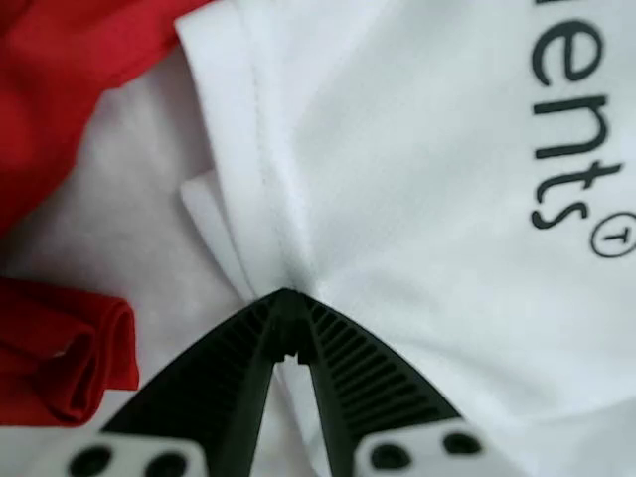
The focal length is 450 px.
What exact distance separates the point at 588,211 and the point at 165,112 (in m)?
0.11

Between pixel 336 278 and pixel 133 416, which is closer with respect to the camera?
pixel 133 416

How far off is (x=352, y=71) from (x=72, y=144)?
60 millimetres

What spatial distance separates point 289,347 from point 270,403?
27 millimetres

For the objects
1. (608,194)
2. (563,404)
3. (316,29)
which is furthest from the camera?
(563,404)

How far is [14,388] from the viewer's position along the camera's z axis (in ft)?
0.35

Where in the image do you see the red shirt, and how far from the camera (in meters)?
(60, 109), 0.083 meters

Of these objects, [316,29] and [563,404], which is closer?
[316,29]

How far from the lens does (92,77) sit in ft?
0.27

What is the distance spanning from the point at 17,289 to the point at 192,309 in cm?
4.3

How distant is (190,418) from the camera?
0.08 m

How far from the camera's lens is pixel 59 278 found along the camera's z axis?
11.6 cm

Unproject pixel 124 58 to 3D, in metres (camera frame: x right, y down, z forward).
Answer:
(-0.036, -0.034, 0.083)

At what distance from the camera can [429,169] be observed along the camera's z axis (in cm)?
11.1

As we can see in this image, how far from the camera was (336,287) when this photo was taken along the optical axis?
0.12m

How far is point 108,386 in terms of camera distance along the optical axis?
0.13 m

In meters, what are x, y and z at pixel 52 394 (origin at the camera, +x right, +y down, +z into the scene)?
(-0.066, 0.038, 0.111)

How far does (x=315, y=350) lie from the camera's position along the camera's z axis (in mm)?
102
